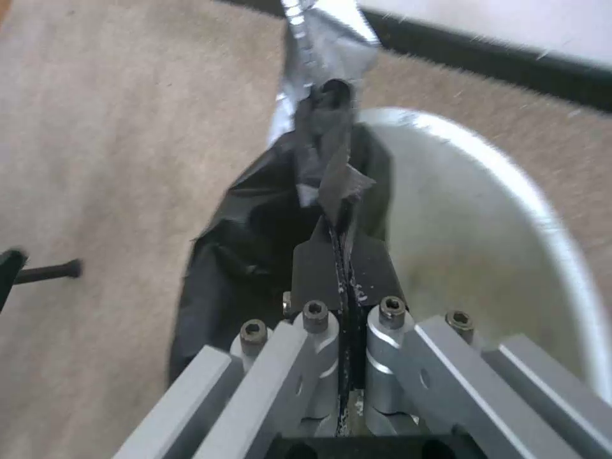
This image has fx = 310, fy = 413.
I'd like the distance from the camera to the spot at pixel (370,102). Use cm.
54.2 centimeters.
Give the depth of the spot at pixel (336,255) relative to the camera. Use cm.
11.8 centimeters.
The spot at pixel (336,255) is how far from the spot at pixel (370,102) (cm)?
46.8 centimeters.
